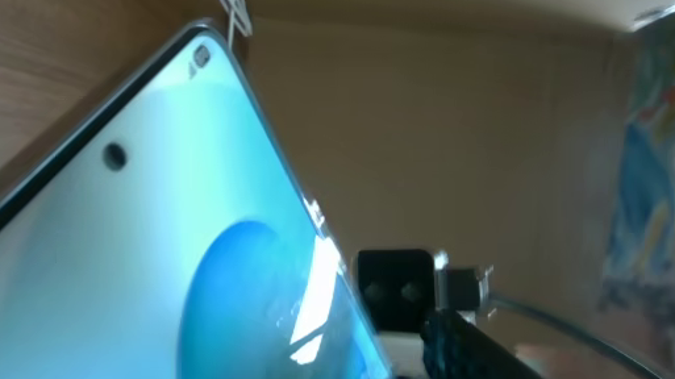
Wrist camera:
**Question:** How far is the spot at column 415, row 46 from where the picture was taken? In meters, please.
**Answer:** 0.871

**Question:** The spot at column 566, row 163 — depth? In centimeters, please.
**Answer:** 86.8

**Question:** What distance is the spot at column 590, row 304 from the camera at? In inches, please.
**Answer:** 35.0

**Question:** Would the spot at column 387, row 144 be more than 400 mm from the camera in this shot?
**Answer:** yes

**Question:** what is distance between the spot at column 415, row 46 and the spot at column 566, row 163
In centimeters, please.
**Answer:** 37.9

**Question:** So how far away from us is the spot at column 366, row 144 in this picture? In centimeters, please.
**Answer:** 89.6

